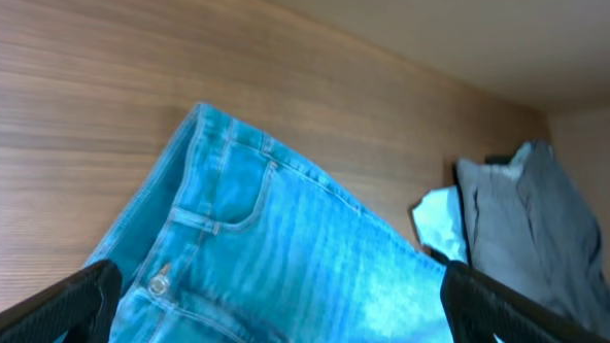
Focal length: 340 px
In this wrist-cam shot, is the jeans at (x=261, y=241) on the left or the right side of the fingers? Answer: left
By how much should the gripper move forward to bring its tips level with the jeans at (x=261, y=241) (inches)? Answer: about 8.6 inches
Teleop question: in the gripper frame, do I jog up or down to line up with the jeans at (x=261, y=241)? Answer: down
